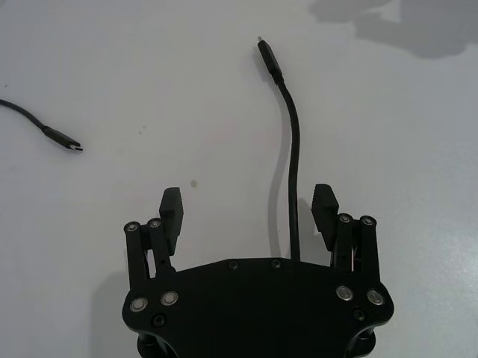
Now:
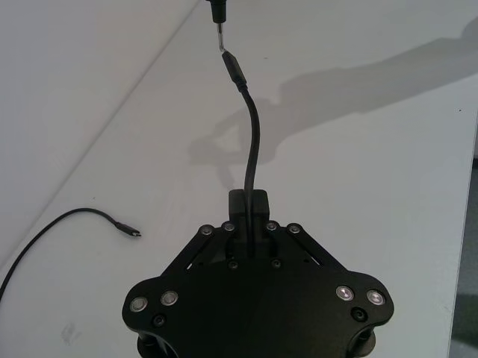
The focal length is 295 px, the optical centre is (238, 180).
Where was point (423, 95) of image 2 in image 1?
out of view
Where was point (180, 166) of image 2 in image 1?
[146, 60]
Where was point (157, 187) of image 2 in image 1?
[111, 85]
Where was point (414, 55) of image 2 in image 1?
out of view
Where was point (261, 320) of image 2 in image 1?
on the gripper
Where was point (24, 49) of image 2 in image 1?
out of view
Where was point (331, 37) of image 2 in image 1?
out of view
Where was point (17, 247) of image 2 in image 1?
out of view
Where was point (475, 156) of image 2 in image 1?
out of view
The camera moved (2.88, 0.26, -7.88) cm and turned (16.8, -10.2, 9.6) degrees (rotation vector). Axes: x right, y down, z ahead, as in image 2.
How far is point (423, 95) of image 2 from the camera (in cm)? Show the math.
Match in image 1: out of view, so can't triangulate
Depth by eye: about 29.6 cm
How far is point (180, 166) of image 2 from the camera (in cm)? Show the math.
Match in image 1: (146, 60)
Lens distortion: small
Without the rotation = (146, 60) rotated by (-16.8, 10.2, -9.6) degrees = (195, 166)
Disparity in x = 195 - 180 = 15 px
Pixels from centre = 195 - 238 = -43 px
Depth = (focal length * move right - pixels from centre * move ahead) / disparity = (295 * 2.88 - (-43) * (-7.88)) / 15 = (849.6 - 338.84) / 15 = 510.76 / 15 = 34.1 cm
